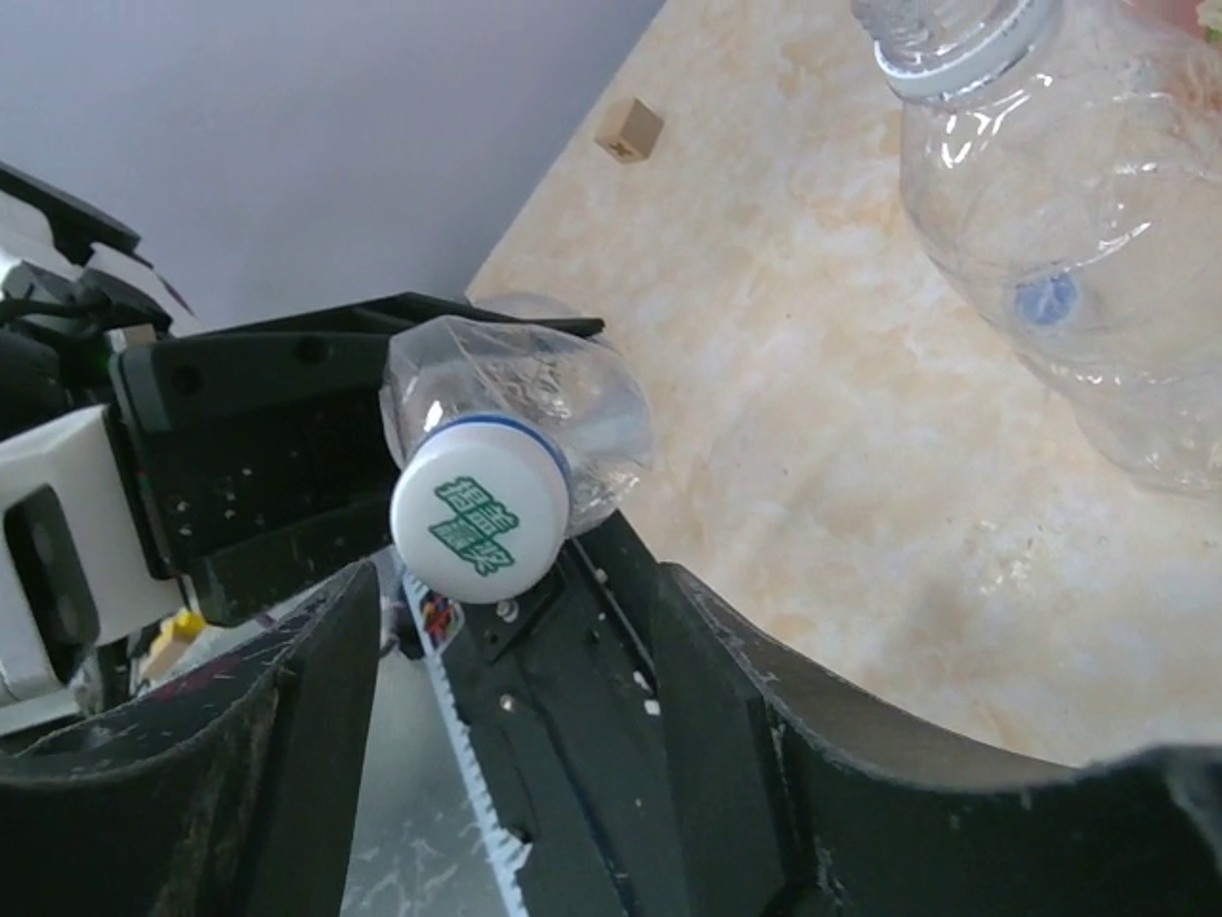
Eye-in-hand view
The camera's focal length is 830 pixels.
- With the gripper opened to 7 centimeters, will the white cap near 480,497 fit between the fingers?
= Yep
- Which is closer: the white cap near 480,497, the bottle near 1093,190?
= white cap
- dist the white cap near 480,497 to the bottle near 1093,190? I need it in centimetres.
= 13.2
